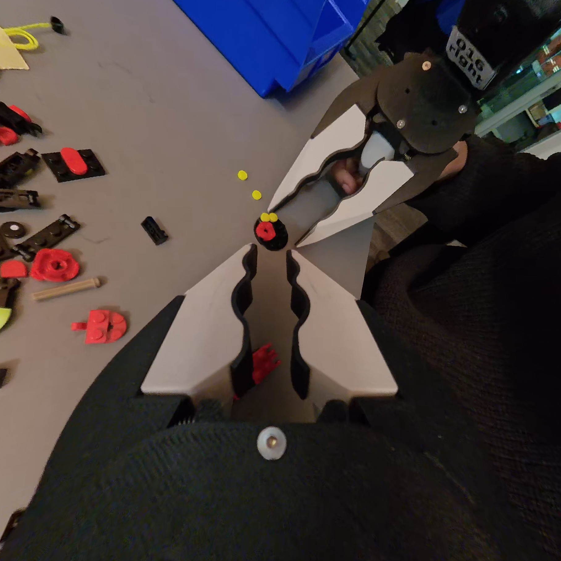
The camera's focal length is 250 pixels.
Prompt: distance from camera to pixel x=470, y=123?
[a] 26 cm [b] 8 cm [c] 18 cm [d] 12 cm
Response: [c] 18 cm

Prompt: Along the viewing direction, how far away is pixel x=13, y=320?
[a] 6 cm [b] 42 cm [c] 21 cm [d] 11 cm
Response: [d] 11 cm

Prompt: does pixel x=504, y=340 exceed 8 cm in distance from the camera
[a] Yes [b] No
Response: [a] Yes

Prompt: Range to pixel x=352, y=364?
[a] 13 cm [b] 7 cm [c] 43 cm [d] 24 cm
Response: [b] 7 cm

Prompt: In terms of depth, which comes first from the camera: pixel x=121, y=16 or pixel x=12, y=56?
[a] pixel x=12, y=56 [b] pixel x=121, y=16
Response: [a] pixel x=12, y=56

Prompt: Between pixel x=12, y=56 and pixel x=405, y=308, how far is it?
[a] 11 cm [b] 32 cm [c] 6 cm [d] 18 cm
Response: [b] 32 cm

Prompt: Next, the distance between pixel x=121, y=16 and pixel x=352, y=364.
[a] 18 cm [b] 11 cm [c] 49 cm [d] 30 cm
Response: [d] 30 cm

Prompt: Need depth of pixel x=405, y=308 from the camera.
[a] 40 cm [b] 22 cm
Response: [b] 22 cm

